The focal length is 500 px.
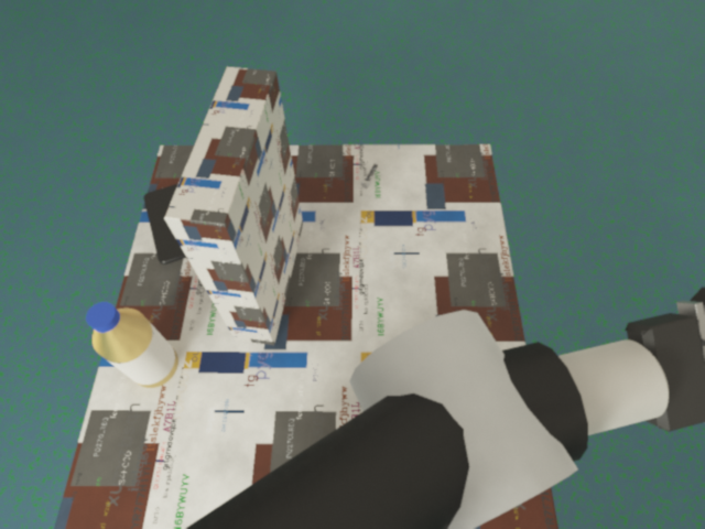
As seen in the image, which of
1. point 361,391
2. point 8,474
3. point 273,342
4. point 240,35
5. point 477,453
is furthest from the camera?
point 240,35

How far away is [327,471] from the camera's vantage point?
0.776 feet

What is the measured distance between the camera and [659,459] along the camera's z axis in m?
1.162

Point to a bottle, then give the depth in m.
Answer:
(132, 344), 0.550 m

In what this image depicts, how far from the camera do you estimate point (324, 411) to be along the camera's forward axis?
2.057ft

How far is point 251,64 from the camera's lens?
1900mm

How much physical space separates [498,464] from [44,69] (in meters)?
2.232

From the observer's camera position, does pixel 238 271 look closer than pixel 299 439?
Yes

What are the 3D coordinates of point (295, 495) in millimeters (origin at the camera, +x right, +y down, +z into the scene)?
(-26, 104, 223)

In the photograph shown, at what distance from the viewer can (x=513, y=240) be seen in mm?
1476

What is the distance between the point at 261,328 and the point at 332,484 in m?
0.412

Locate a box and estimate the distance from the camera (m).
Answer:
(241,205), 0.467 m

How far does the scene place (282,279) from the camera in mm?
675

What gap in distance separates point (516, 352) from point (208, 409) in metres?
0.438

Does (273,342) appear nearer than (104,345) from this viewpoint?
No

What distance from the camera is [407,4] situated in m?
2.078

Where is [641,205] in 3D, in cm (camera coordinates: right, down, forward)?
(89.6, -18.3, 153.5)

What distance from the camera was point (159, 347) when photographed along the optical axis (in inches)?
23.56

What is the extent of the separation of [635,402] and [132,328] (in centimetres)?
48.4
